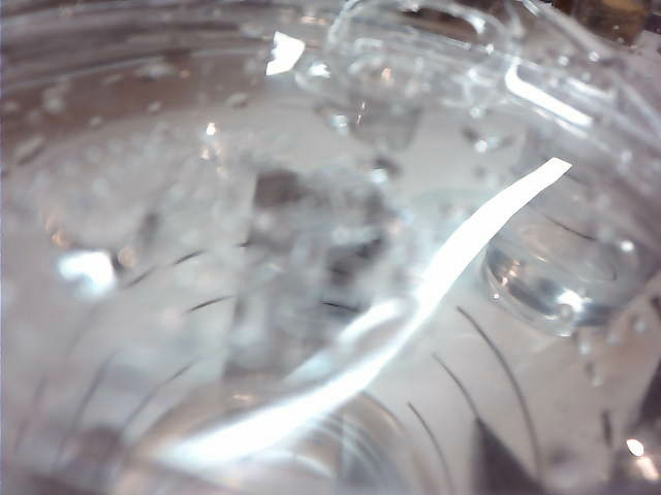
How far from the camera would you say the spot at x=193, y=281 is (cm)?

20.7 centimeters

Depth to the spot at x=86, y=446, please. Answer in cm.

14.5 centimeters

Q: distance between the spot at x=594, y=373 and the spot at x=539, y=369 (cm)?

2.4 centimeters

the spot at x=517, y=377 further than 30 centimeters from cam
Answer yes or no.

No

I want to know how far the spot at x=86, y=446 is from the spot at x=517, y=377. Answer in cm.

15.8 centimeters

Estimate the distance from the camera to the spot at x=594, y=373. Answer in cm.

19.9 centimeters

